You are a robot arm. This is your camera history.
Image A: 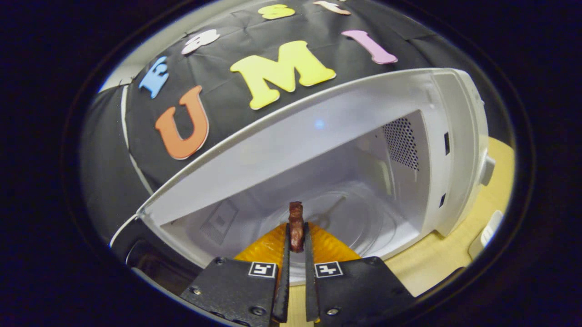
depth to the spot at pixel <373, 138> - 169 mm
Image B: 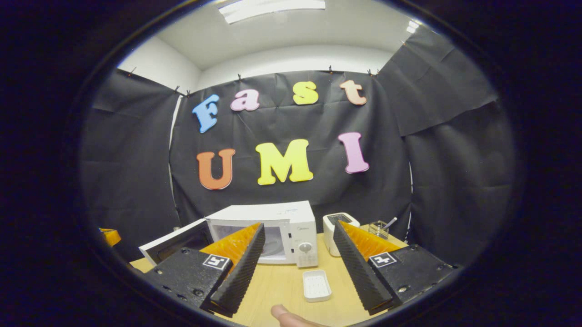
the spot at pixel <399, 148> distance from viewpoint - 869 mm
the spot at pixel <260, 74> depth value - 1116 mm
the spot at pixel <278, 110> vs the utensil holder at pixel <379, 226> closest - the utensil holder at pixel <379, 226>
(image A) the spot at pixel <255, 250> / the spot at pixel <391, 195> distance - 200 mm
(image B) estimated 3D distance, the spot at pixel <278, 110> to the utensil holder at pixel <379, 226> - 1055 mm
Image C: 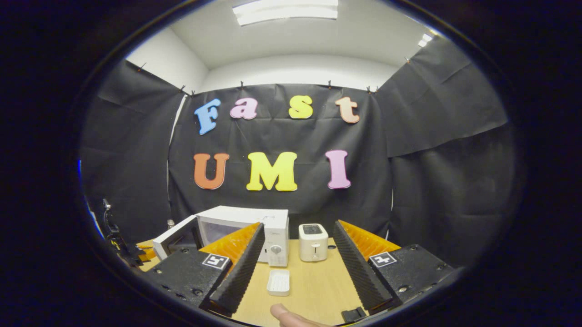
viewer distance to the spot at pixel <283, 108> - 1099 mm
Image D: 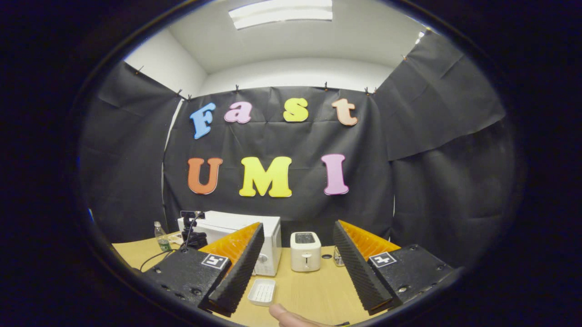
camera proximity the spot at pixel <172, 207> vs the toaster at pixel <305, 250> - the toaster at pixel <305, 250>
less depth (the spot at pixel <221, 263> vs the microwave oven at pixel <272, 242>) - the spot at pixel <221, 263>
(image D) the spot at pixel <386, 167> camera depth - 920 mm
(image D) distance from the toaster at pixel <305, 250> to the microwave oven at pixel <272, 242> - 158 mm
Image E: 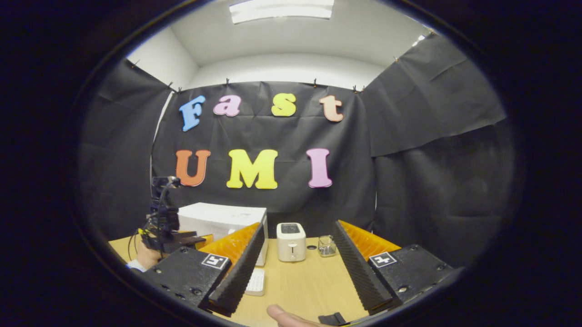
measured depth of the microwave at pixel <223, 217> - 563 mm
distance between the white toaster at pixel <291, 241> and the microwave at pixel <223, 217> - 325 mm
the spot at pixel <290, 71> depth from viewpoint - 1364 mm
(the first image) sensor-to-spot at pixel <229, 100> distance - 473 mm
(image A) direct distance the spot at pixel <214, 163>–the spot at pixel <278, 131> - 39 mm
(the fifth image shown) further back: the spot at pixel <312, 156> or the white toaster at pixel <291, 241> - the spot at pixel <312, 156>
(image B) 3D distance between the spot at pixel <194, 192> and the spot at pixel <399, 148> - 1556 mm
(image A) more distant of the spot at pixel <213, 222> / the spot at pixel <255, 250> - the spot at pixel <213, 222>
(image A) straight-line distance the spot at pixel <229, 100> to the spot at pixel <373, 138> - 531 mm
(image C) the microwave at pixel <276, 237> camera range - 494 mm
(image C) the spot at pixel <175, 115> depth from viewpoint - 939 mm
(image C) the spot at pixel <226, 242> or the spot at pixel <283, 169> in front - the spot at pixel <226, 242>
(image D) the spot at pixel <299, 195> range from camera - 943 mm
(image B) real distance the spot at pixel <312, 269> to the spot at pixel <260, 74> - 1664 mm
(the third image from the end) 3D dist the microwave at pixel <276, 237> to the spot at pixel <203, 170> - 844 mm
